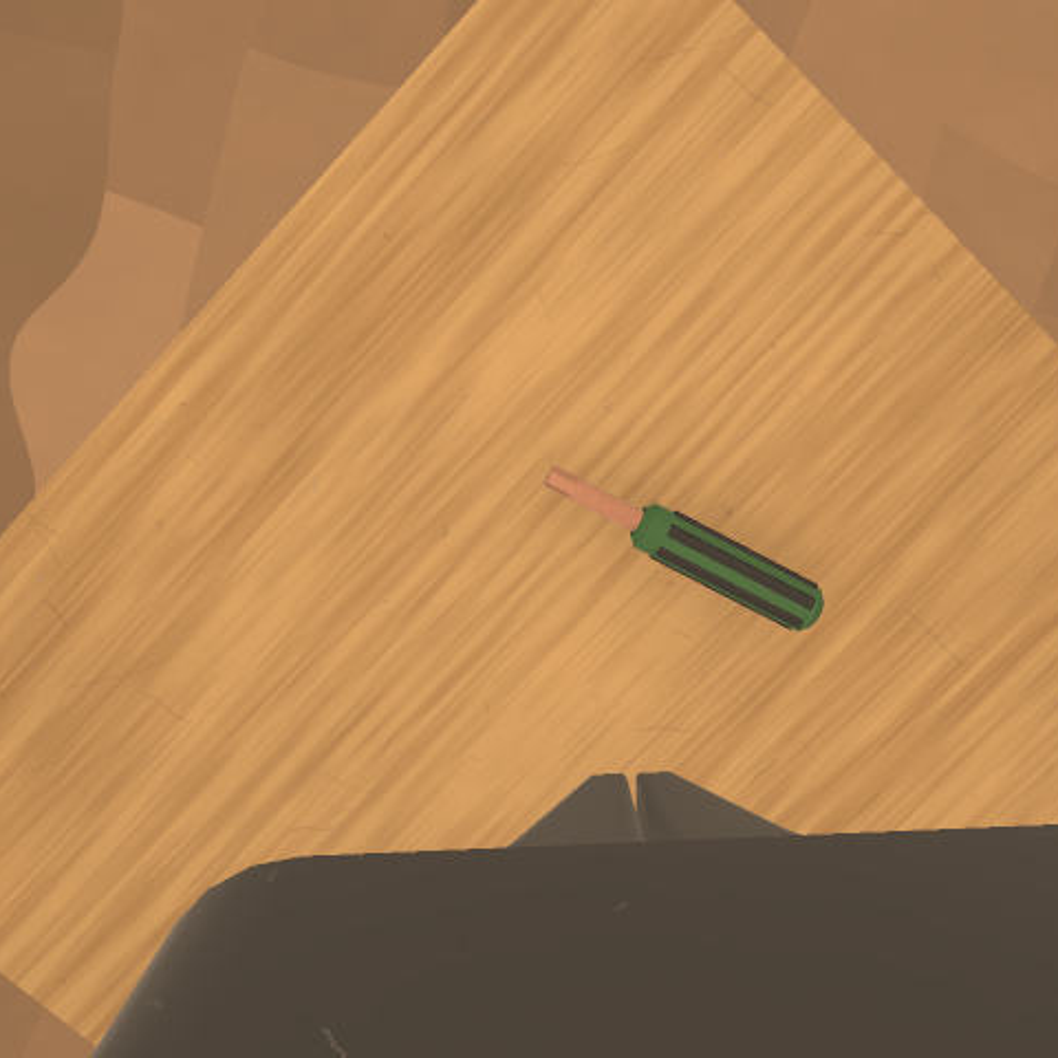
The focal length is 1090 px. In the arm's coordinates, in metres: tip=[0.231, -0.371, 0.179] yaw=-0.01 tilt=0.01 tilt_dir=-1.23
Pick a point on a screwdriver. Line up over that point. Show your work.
Screwdriver: pixel (704, 554)
Going straight down, the gripper lands at: (565, 496)
Offset right in the image: about 0.048 m
Offset up in the image: about -0.020 m
Image right, in the arm's axes = (cos(yaw), sin(yaw)) = (cos(-0.01), sin(-0.01)) = (1.000, -0.010)
Image up, in the arm's axes = (-sin(yaw), cos(yaw)) = (0.010, 1.000)
Move = offset right * image right + offset up * image up = 0.048 * (1.000, -0.010) + (-0.020) * (0.010, 1.000) = (0.048, -0.020) m
Target = tip + move = (0.231, -0.371) + (0.048, -0.020) = (0.279, -0.391) m
Distance to move = sqrt(0.048^2 + (-0.020)^2) = 0.052 m
Lined up to begin with (within 0.02 m)? 0.052 >= 0.02, so no
